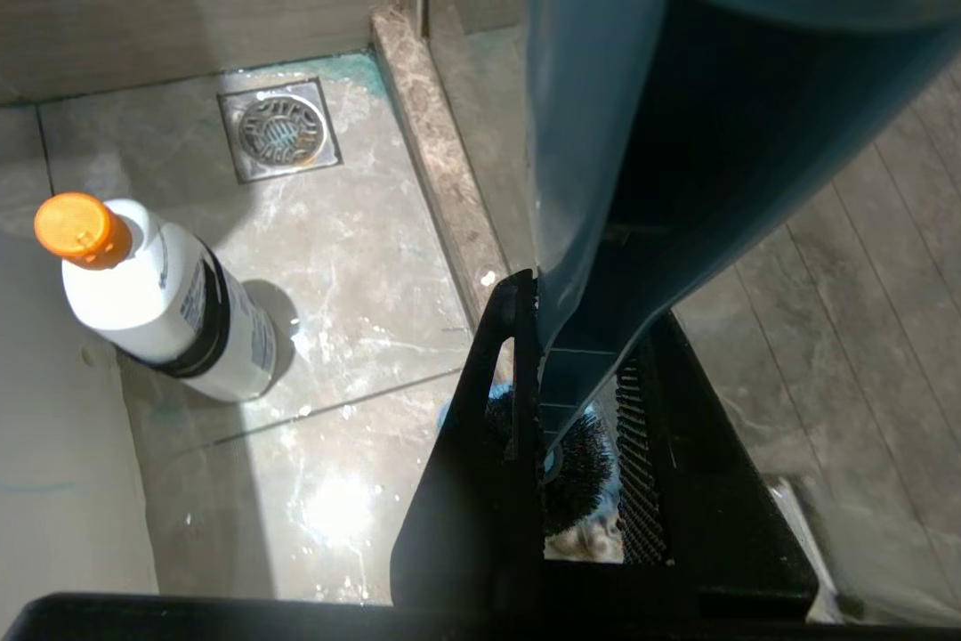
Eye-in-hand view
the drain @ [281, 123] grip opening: 7.2 cm
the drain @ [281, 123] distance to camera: 50.5 cm
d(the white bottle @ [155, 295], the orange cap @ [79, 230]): 5.1 cm
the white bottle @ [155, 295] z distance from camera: 28.0 cm
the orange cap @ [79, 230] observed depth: 23.5 cm
